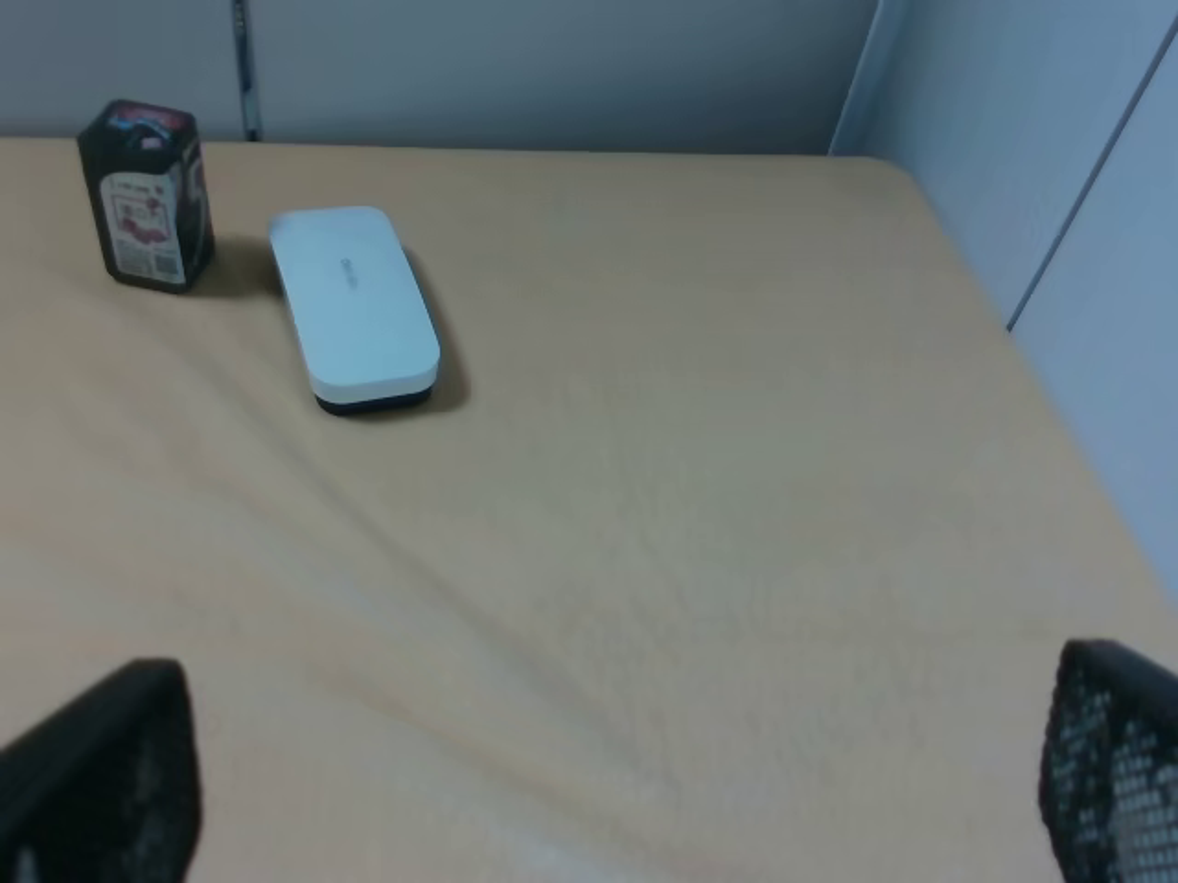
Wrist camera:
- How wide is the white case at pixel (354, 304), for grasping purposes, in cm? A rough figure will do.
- 6 centimeters
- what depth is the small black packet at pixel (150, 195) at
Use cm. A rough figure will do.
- 52 centimeters
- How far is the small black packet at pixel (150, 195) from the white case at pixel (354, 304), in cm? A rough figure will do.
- 10 centimeters
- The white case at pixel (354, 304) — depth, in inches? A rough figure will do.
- 21 inches
